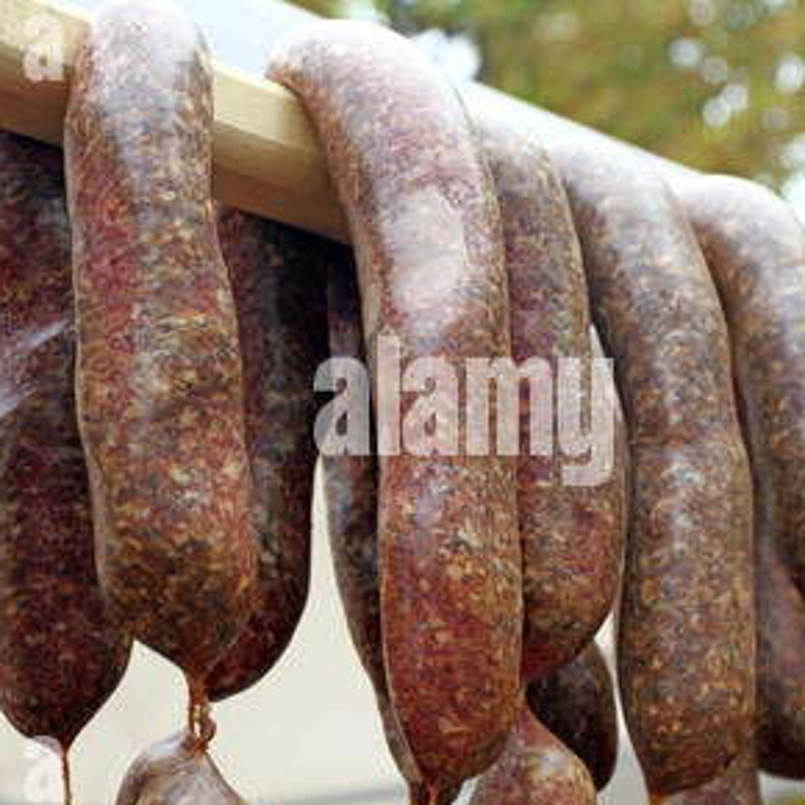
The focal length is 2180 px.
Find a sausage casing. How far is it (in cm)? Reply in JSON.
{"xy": [670, 473], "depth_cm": 82.1}
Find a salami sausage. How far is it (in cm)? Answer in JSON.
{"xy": [437, 323], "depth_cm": 71.9}
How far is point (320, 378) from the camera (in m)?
0.824
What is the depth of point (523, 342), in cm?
77.2
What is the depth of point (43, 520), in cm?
72.5
